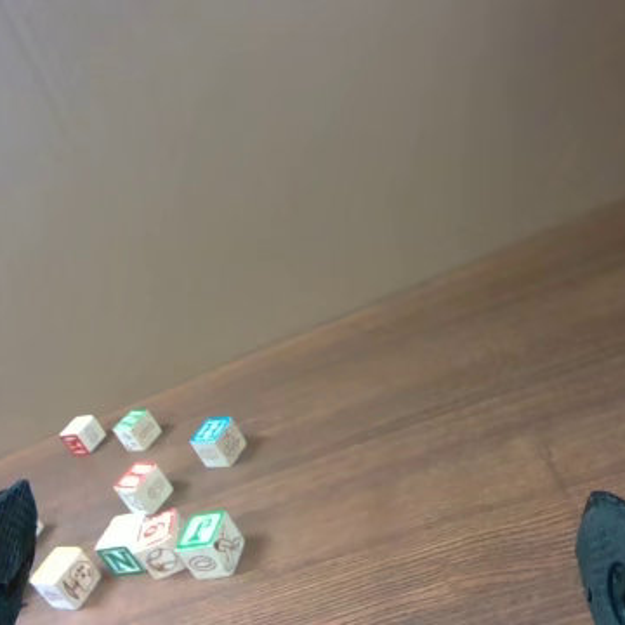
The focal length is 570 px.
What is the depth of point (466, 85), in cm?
55.0
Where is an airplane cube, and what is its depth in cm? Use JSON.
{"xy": [210, 544], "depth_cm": 35.3}
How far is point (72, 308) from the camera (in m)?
0.635
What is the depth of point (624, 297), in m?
0.439
